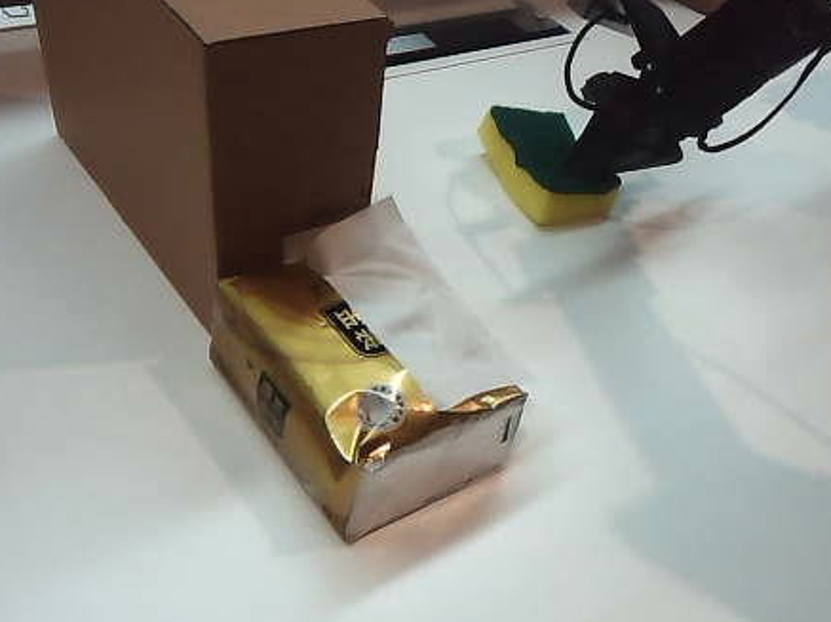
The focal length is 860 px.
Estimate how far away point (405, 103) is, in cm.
70.0
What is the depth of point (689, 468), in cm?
47.6
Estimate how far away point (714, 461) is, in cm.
48.3
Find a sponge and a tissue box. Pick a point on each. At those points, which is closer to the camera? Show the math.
Sponge: pixel (527, 143), depth ≈ 63.3 cm
Tissue box: pixel (375, 451), depth ≈ 37.0 cm
Compare the depths: 37.0 < 63.3
Answer: tissue box
